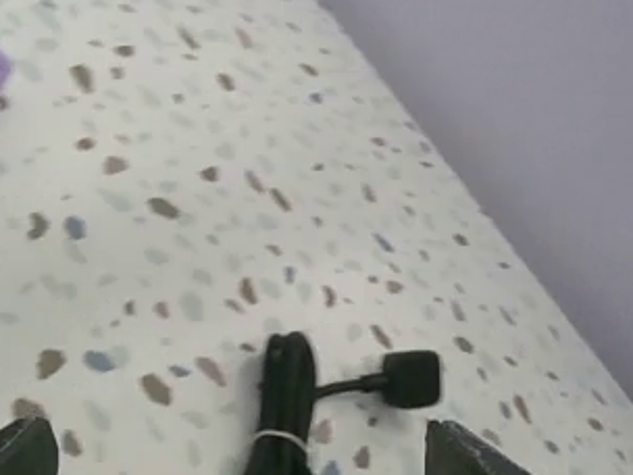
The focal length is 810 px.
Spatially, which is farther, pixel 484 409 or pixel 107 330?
pixel 484 409

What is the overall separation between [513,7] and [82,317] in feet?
1.879

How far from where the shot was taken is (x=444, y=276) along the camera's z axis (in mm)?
673

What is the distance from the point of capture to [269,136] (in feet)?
2.036

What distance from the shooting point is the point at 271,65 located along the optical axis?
27.35 inches

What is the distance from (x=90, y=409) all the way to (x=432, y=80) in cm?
59.1

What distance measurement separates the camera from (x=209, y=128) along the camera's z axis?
1.878 feet

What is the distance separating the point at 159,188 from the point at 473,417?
272 mm

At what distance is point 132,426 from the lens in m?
0.372

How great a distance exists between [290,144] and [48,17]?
0.200m

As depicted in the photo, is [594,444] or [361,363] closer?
[361,363]

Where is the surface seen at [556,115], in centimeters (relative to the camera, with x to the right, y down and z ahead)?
(23.0, -11.6, 80.0)

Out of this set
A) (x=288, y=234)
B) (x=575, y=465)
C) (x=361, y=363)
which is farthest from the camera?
(x=575, y=465)

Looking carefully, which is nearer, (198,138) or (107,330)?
(107,330)

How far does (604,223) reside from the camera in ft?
2.612

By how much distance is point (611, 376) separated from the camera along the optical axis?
775 mm

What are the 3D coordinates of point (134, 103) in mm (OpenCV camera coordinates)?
(-119, -87, 531)

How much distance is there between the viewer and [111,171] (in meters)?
0.475

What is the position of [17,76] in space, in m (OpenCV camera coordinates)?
(-0.173, -0.093, 0.470)

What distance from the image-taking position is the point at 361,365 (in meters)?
0.522

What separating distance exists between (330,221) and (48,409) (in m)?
0.299

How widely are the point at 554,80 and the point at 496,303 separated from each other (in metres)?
0.236

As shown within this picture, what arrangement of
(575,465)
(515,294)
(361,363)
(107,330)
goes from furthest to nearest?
(515,294) > (575,465) > (361,363) > (107,330)
